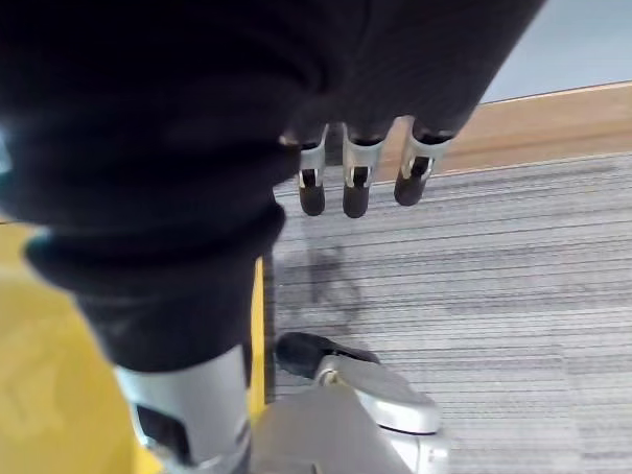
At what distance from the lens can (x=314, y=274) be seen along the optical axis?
60.1cm

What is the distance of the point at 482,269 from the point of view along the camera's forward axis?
571 millimetres

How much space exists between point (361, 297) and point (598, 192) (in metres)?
0.43

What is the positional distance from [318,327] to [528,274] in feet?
1.19

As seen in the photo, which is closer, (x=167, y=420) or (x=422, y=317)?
(x=167, y=420)

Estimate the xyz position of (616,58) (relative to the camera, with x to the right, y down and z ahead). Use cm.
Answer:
(32.5, -19.2, 37.4)

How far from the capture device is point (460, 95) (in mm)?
102

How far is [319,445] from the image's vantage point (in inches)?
6.32

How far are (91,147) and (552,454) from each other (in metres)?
0.68

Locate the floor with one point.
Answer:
(485, 277)

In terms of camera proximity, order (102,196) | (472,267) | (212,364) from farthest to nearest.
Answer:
(472,267)
(212,364)
(102,196)

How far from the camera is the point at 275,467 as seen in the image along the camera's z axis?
0.14 meters

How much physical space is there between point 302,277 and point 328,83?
21.16 inches

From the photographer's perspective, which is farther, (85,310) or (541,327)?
(541,327)

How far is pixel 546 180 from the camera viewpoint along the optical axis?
59.3 centimetres

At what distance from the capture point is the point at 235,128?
7.3 cm

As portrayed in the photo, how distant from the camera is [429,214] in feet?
1.99

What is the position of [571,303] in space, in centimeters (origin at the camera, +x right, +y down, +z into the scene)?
(40.8, 10.7, 54.2)
